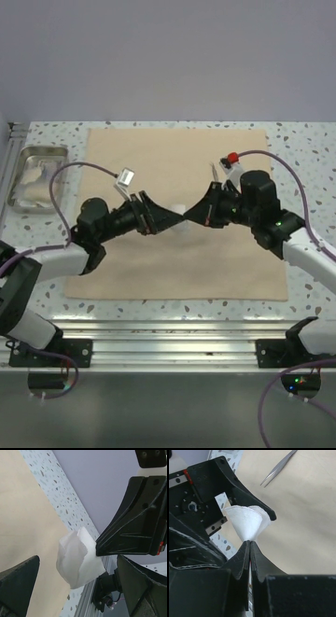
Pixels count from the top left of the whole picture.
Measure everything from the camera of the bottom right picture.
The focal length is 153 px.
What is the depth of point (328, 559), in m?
0.27
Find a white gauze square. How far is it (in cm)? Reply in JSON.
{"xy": [247, 521], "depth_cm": 14.9}
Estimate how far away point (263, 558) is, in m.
0.10
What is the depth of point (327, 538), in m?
0.28
